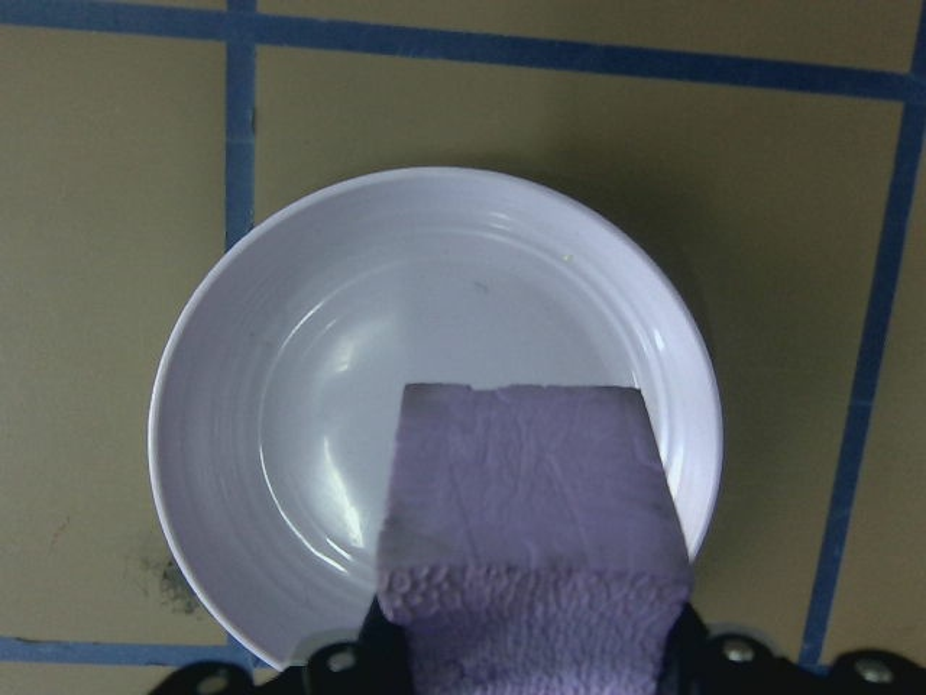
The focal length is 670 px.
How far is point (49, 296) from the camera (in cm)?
24.1
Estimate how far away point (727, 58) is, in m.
0.235
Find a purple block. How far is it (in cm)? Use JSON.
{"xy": [536, 571], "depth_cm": 11.4}
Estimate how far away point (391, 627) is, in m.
0.122
